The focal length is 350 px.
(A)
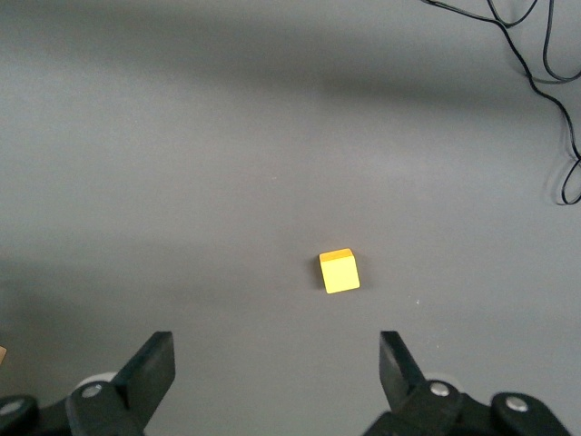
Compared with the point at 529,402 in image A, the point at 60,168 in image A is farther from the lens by 45.5 centimetres.
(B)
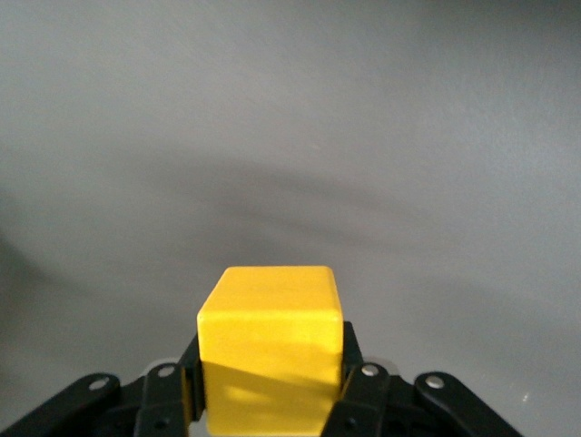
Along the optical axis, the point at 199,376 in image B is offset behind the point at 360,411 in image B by 3.9 centimetres.
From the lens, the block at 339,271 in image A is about 51.7 centimetres away.
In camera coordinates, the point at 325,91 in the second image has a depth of 30.5 centimetres.
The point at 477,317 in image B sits 32.3 centimetres from the camera.
